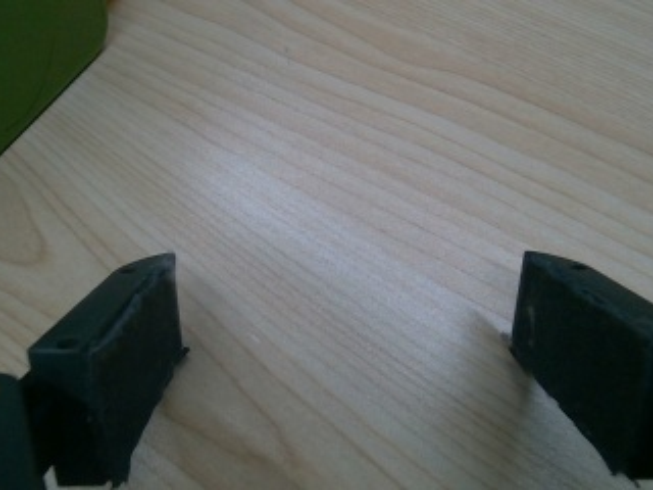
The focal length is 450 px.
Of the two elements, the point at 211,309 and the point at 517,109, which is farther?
the point at 517,109

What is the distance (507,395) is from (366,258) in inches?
2.04

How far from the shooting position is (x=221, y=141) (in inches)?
5.90

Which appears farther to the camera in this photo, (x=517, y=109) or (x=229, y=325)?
(x=517, y=109)

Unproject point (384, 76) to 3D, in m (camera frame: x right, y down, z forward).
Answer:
(0.021, -0.062, 0.164)

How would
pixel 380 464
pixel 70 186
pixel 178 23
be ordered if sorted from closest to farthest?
pixel 380 464 < pixel 70 186 < pixel 178 23

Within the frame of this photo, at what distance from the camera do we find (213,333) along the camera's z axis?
120 millimetres

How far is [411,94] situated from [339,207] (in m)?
0.054

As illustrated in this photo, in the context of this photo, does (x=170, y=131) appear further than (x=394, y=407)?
Yes

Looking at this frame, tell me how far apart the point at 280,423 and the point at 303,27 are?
146 millimetres

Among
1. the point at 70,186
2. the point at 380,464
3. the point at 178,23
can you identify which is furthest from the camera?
the point at 178,23

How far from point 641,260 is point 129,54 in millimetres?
187

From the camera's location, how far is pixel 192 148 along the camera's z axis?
0.486 ft

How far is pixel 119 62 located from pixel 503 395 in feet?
0.563

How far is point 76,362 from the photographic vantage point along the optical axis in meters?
0.059

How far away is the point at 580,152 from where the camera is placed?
0.494ft

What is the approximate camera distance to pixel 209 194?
140 millimetres

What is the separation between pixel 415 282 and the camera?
12.9 cm

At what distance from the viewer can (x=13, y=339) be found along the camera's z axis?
0.117 m

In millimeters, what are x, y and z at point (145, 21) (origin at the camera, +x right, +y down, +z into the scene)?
(-72, -90, 174)

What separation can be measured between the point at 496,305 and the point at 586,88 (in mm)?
94

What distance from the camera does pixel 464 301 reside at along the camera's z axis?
0.417 ft

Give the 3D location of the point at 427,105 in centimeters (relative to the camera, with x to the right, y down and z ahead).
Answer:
(3.6, -5.0, 15.9)
